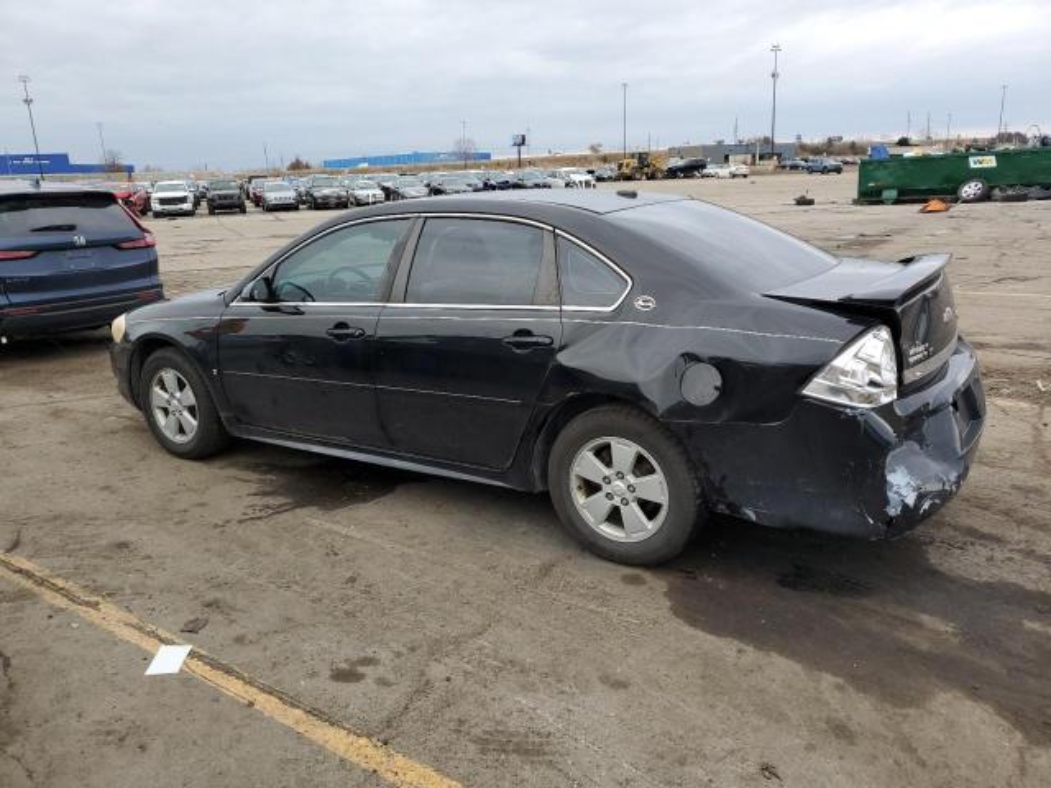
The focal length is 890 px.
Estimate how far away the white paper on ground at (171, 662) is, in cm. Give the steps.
Endpoints: (145, 675), (191, 646)
Actual size ≈ 20.0 cm
Size in pixels = √((191 - 145)² + (675 - 646)²) = 54 px
Depth = focal length · actual size / size in pixels = 890 · 20.0 / 54 = 329.6 cm
